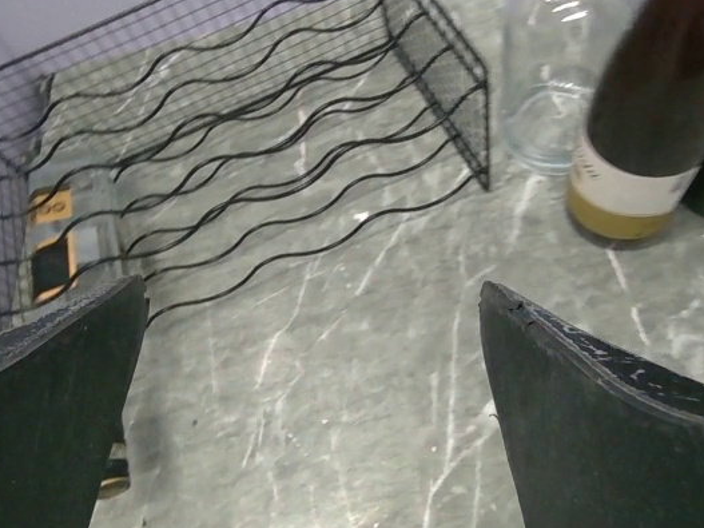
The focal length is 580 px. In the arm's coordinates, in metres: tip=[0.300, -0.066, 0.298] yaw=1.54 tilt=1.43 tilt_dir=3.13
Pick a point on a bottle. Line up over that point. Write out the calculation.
Bottle: pixel (660, 102)
Spot straight below the gripper: (402, 466)
Offset right in the image ≈ 0.156 m
Offset up in the image ≈ 0.148 m
Image right, in the arm's axes = (cos(yaw), sin(yaw)) = (cos(1.54), sin(1.54)) = (0.031, 1.000)
Image up, in the arm's axes = (-sin(yaw), cos(yaw)) = (-1.000, 0.031)
Move = offset right × image right + offset up × image up = 0.156 × (0.031, 1.000) + 0.148 × (-1.000, 0.031) = (-0.143, 0.161) m
New position = tip + move = (0.300, -0.066) + (-0.143, 0.161) = (0.157, 0.095) m
Distance to move = √((-0.143)² + 0.161²) = 0.215 m
Lined up before the move (within 0.02 m)? 0.215 ≥ 0.02, so no
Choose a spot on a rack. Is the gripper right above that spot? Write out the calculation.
Rack: pixel (239, 111)
Spot straight below the gripper: (402, 466)
Offset right in the image ≈ -0.140 m
Offset up in the image ≈ 0.323 m
Image right, in the arm's axes = (cos(yaw), sin(yaw)) = (cos(1.54), sin(1.54)) = (0.031, 1.000)
Image up, in the arm's axes = (-sin(yaw), cos(yaw)) = (-1.000, 0.031)
Move = offset right × image right + offset up × image up = -0.140 × (0.031, 1.000) + 0.323 × (-1.000, 0.031) = (-0.327, -0.130) m
New position = tip + move = (0.300, -0.066) + (-0.327, -0.130) = (-0.027, -0.196) m
Distance to move = √((-0.327)² + (-0.130)²) = 0.352 m
Lined up (within 0.02 m)? 0.352 ≥ 0.02, so no
